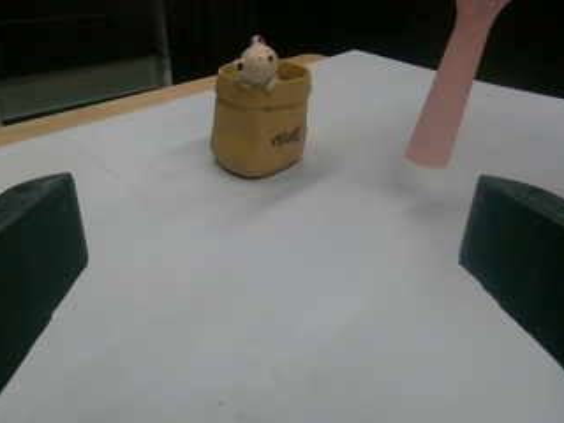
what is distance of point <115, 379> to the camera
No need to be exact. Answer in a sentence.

The distance from the camera to point <115, 379> is 17 centimeters.

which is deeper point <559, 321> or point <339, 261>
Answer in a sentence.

Seen from the camera, of point <559, 321> and point <339, 261> the further one is point <339, 261>.

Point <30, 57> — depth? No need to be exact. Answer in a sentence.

In camera coordinates, point <30, 57> has a depth of 140 centimeters.

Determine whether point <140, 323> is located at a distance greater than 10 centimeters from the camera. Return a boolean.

true

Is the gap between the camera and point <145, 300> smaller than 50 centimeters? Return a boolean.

true

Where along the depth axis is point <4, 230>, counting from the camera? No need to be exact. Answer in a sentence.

Point <4, 230> lies at roughly 6 centimeters from the camera.

